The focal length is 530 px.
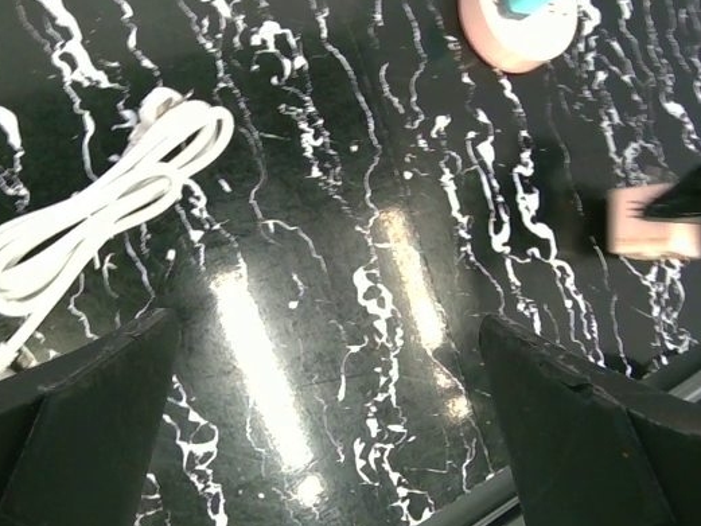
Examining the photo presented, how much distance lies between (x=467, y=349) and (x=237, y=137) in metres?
0.244

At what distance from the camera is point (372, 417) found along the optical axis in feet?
1.295

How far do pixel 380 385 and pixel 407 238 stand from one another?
0.114 meters

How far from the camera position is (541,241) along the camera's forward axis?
0.464 m

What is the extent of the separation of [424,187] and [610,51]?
0.836ft

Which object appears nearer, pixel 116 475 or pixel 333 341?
pixel 116 475

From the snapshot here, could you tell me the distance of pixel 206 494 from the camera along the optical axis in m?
0.345

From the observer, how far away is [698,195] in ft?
1.308

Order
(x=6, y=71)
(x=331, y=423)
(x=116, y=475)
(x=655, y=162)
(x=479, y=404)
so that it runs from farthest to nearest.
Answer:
(x=655, y=162) > (x=479, y=404) > (x=331, y=423) > (x=6, y=71) > (x=116, y=475)

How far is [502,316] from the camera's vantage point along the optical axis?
17.53 inches

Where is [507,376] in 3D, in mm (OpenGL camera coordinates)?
(39, -28, -131)

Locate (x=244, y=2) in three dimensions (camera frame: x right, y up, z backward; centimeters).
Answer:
(-7.5, 18.5, -36.7)

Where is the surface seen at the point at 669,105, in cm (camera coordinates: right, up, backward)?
(32.5, 16.0, -53.6)

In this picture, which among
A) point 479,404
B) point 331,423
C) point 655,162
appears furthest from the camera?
point 655,162

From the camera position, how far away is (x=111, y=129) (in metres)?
0.330

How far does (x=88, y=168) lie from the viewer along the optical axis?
323 mm

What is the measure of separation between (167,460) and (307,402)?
0.100 metres

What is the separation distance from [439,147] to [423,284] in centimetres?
11.2

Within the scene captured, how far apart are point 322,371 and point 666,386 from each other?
37.3cm

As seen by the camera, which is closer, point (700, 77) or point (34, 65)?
point (34, 65)

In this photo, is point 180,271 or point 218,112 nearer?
point 218,112

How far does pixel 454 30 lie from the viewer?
0.436 meters

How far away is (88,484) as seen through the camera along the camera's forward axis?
9.4cm
